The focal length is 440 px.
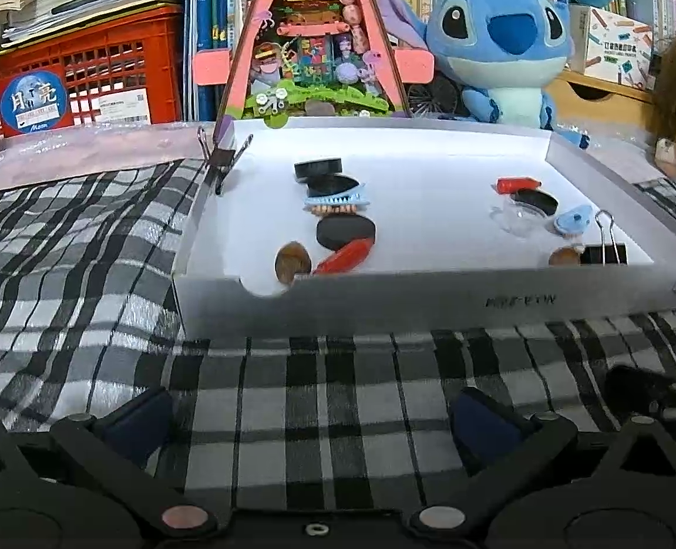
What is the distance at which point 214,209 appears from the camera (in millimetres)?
247

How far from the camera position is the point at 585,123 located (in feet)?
1.532

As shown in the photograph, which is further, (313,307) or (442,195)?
(442,195)

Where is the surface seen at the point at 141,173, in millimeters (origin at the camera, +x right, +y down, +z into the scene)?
(-161, -84, 328)

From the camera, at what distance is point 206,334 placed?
178 mm

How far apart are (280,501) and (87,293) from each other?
14.1 centimetres

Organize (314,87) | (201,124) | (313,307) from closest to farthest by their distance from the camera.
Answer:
(313,307), (314,87), (201,124)

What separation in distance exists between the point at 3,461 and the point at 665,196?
0.461 m

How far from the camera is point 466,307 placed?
18.4cm

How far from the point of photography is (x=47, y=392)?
0.147m

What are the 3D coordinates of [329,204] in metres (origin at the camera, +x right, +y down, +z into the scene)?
(-0.005, -0.042, 0.259)

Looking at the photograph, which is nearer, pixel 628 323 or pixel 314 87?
pixel 628 323

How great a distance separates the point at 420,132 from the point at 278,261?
0.703ft

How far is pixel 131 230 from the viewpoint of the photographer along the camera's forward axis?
0.231 m

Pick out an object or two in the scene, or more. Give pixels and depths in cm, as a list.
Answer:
- checked cloth (24,279): 20.3 cm
- binder clip (605,252): 22.6 cm
- blue clip (336,201): 25.8 cm
- white tray (443,299): 18.1 cm

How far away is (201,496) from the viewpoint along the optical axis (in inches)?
4.84

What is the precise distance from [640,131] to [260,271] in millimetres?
561

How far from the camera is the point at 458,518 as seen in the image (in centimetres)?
5.9
